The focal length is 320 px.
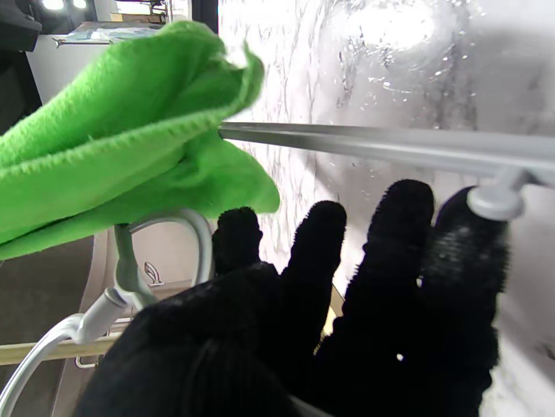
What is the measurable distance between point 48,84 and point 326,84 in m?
5.400

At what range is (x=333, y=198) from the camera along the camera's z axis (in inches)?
11.70

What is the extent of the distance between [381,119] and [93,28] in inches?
176.58

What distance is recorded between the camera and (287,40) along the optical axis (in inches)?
14.26

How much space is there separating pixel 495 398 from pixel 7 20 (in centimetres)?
31.5

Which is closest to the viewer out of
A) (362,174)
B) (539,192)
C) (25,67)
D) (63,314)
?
(539,192)

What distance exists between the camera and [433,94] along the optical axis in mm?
178

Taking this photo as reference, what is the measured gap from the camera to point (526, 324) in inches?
5.52

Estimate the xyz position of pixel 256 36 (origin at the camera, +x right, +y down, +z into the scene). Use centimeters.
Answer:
(-3.1, -25.0, 46.9)

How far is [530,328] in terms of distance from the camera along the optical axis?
0.139m

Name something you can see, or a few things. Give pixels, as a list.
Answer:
- towel (65, 144)

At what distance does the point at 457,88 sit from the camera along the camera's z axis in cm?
16.4

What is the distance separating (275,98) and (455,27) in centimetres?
28.1

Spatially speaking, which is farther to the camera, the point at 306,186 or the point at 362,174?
the point at 306,186

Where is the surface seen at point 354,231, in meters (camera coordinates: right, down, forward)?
(0.063, 0.019, 0.265)

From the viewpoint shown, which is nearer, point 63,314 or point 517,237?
point 517,237

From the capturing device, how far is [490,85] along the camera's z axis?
5.84 inches

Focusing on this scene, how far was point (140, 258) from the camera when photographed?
68.2 centimetres
